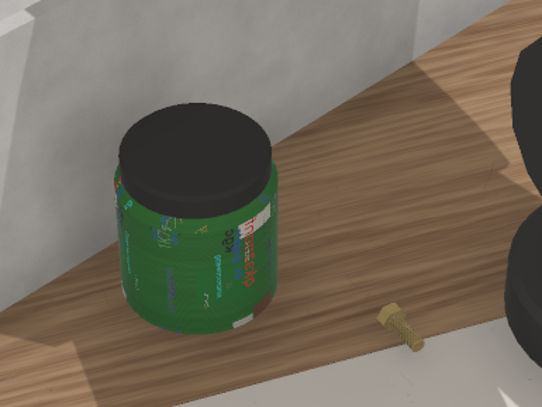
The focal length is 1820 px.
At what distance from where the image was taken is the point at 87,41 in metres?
0.90

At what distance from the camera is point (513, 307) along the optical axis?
3.067ft

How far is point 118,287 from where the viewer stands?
38.30 inches

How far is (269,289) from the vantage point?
3.114 feet

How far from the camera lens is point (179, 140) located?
3.000 feet

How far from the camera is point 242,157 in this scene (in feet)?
2.97

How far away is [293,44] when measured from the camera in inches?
40.37

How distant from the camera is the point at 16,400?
0.91 meters
